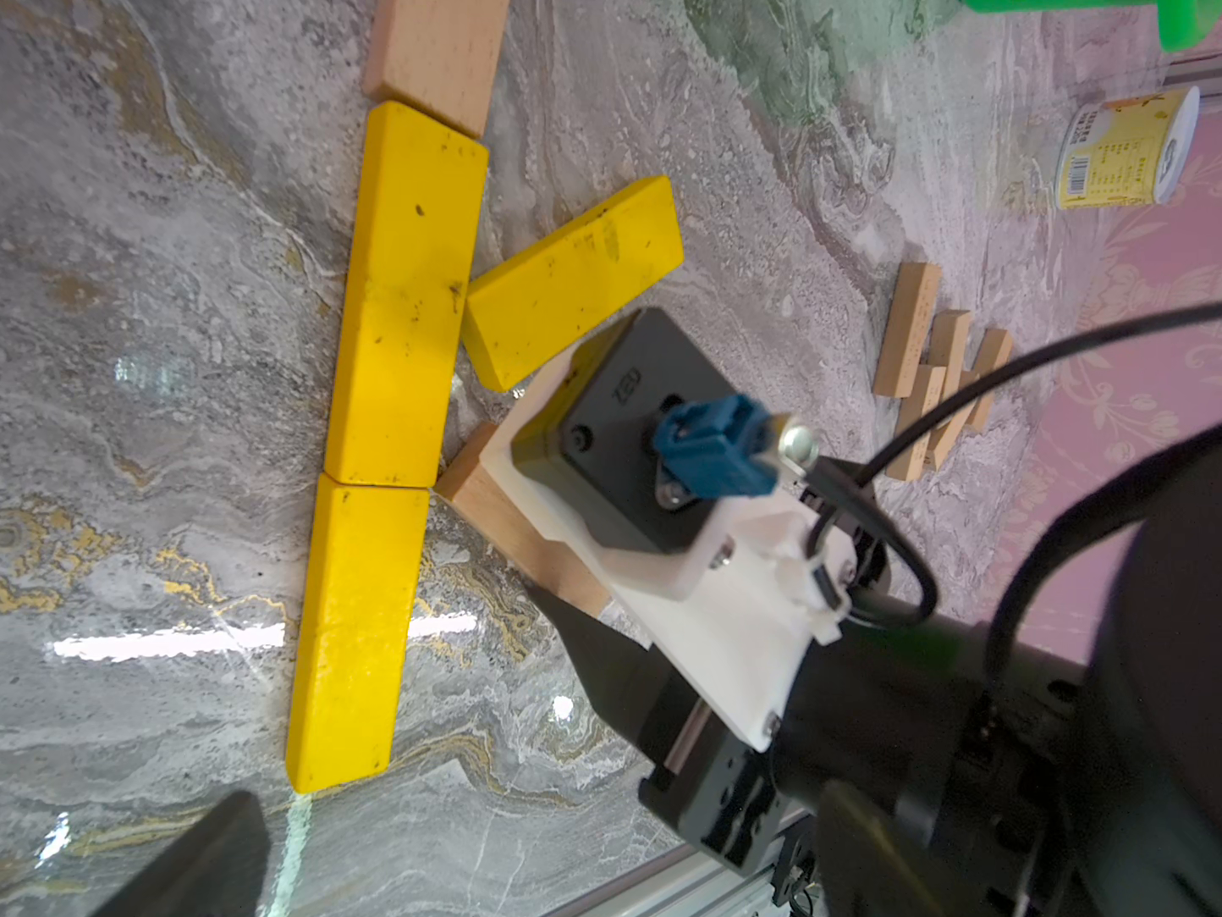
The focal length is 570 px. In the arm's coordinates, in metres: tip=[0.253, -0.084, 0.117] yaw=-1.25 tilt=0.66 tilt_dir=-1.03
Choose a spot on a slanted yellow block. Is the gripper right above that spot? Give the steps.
Slanted yellow block: pixel (371, 518)
Spot straight below the gripper: (348, 589)
Offset right in the picture ≈ 0.009 m
Offset up in the picture ≈ 0.019 m
Picture right, in the arm's axes = (cos(yaw), sin(yaw)) = (cos(-1.25), sin(-1.25)) = (0.315, -0.949)
Picture up, in the arm's axes = (-sin(yaw), cos(yaw)) = (0.949, 0.315)
Move = offset right × picture right + offset up × picture up = 0.009 × (0.315, -0.949) + 0.019 × (0.949, 0.315) = (0.021, -0.003) m
Goal = tip + move = (0.253, -0.084) + (0.021, -0.003) = (0.274, -0.087) m
Distance to move = √(0.021² + (-0.003)²) = 0.021 m
Lined up (within 0.02 m)? 0.021 ≥ 0.02, so no
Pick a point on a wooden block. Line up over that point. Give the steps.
Wooden block: pixel (438, 31)
Spot straight below the gripper: (348, 589)
Offset right in the picture ≈ 0.037 m
Offset up in the picture ≈ 0.133 m
Picture right, in the arm's axes = (cos(yaw), sin(yaw)) = (cos(-1.25), sin(-1.25)) = (0.315, -0.949)
Picture up, in the arm's axes = (-sin(yaw), cos(yaw)) = (0.949, 0.315)
Move = offset right × picture right + offset up × picture up = 0.037 × (0.315, -0.949) + 0.133 × (0.949, 0.315) = (0.138, 0.007) m
Goal = tip + move = (0.253, -0.084) + (0.138, 0.007) = (0.391, -0.077) m
Distance to move = √(0.138² + 0.007²) = 0.138 m
Already lined up (within 0.02 m)? 0.138 ≥ 0.02, so no
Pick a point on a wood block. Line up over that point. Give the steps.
Wood block: pixel (917, 275)
Spot straight below the gripper: (348, 589)
Offset right in the picture ≈ 0.352 m
Offset up in the picture ≈ 0.080 m
Picture right, in the arm's axes = (cos(yaw), sin(yaw)) = (cos(-1.25), sin(-1.25)) = (0.315, -0.949)
Picture up, in the arm's axes = (-sin(yaw), cos(yaw)) = (0.949, 0.315)
Move = offset right × picture right + offset up × picture up = 0.352 × (0.315, -0.949) + 0.080 × (0.949, 0.315) = (0.187, -0.309) m
Goal = tip + move = (0.253, -0.084) + (0.187, -0.309) = (0.440, -0.393) m
Distance to move = √(0.187² + (-0.309)²) = 0.361 m
Already lined up (within 0.02 m)? 0.361 ≥ 0.02, so no
